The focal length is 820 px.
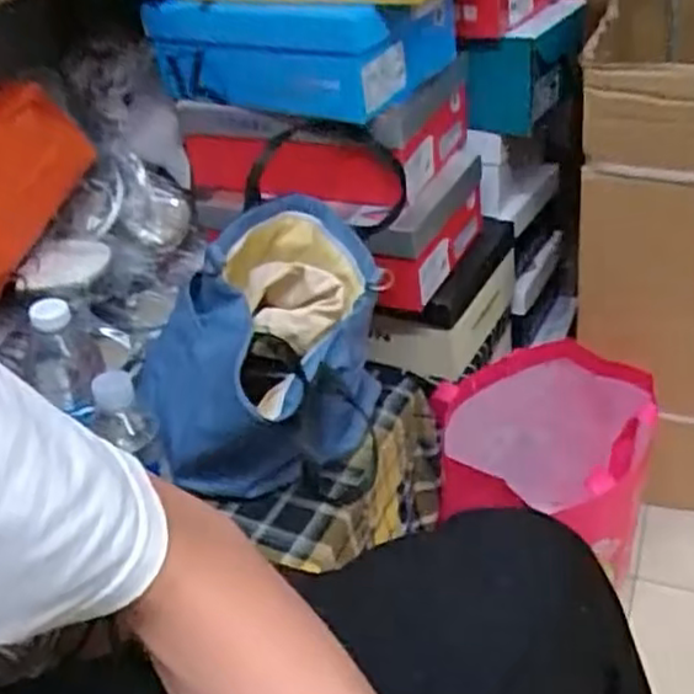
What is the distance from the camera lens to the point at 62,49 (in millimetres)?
1158

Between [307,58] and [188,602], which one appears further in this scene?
[307,58]

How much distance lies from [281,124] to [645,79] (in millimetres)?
400

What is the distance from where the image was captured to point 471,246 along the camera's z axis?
1052mm

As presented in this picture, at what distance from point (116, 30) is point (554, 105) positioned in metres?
0.585

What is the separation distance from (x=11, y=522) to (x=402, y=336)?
799 mm

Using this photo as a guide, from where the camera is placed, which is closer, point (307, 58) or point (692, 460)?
point (307, 58)

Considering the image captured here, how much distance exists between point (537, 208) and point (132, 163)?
0.576 meters

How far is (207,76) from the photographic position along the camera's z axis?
39.68 inches

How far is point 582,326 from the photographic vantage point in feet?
3.651

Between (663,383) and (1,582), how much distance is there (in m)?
1.032

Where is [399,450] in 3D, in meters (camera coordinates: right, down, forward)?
(0.055, 0.110, 0.871)

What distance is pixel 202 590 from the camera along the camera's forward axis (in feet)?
1.117

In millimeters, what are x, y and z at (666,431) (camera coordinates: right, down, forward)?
(448, 118, 1158)

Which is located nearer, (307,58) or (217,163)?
(307,58)

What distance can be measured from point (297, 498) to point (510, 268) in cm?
48.4

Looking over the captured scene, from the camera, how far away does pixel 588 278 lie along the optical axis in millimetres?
1045

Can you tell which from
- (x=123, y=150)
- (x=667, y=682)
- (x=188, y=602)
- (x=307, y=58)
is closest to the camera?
(x=188, y=602)

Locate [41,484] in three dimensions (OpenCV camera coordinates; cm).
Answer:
(-10.6, 4.8, 28.6)

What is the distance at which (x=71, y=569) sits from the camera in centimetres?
30.3

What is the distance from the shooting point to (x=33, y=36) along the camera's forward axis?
1156mm

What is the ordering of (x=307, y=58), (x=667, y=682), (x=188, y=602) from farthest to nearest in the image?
(x=667, y=682) > (x=307, y=58) > (x=188, y=602)

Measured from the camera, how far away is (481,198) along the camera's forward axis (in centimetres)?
109.6
